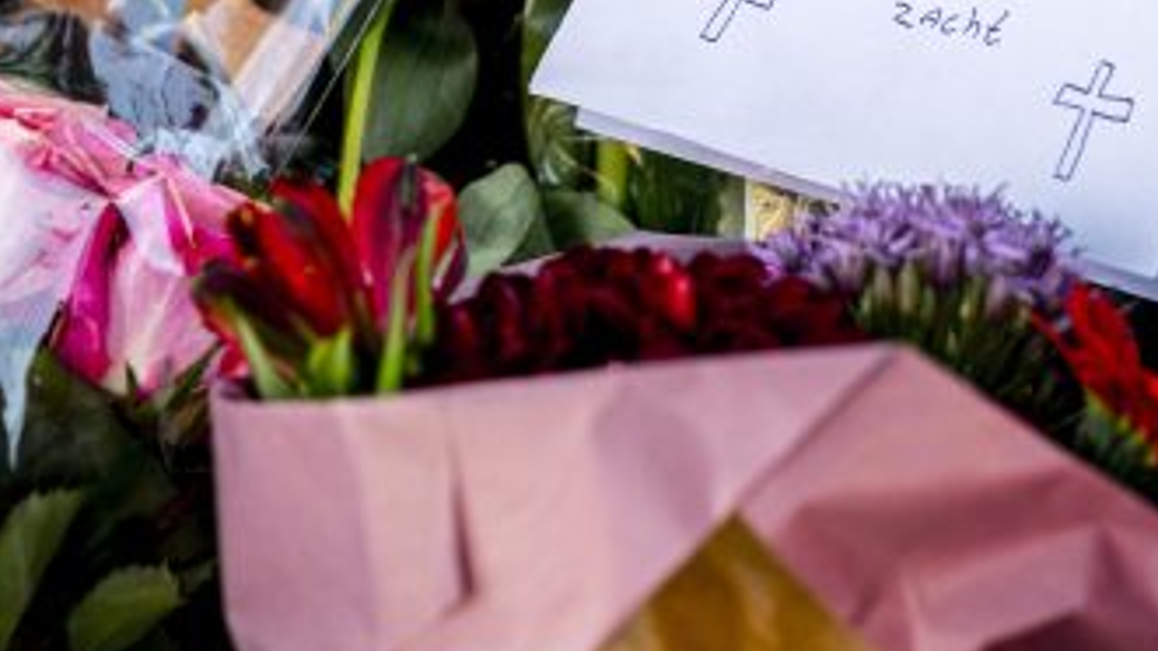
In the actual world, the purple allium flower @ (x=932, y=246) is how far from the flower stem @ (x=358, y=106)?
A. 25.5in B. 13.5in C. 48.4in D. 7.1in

D

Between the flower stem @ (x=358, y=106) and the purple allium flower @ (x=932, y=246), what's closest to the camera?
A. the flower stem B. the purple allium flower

B

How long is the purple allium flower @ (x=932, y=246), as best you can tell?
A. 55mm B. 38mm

A

